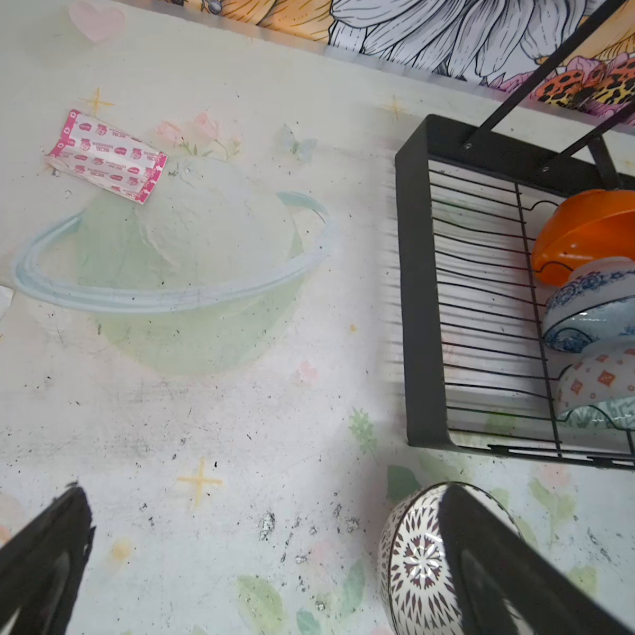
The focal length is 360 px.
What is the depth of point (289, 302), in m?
0.322
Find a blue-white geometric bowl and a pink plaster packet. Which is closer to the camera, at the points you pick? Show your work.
Blue-white geometric bowl: pixel (619, 296), depth ≈ 28.7 cm
Pink plaster packet: pixel (94, 153), depth ≈ 31.6 cm
Comparison: 28.7 < 31.6
Closer: blue-white geometric bowl
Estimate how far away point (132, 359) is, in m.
0.277
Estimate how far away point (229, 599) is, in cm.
24.9
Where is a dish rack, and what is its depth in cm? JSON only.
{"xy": [482, 186], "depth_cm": 40.5}
